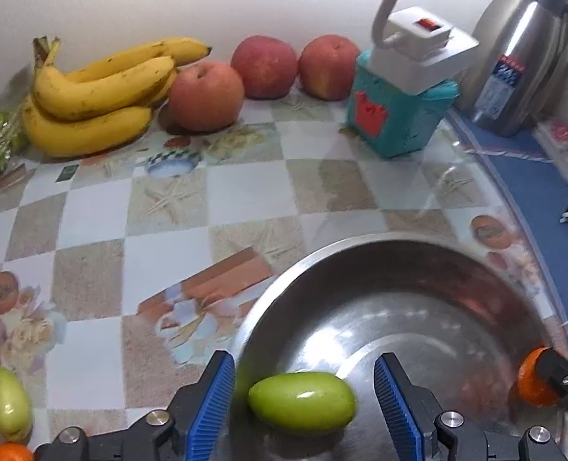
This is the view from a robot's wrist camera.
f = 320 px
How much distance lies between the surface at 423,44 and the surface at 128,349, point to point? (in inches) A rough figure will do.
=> ~11 in
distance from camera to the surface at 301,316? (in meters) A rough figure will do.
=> ~0.18 m
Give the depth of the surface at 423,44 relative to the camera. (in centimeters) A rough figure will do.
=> ~18 cm
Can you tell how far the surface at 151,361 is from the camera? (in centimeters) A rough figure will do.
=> ~17 cm
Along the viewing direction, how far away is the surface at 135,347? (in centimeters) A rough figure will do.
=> ~18 cm
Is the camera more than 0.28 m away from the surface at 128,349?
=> No
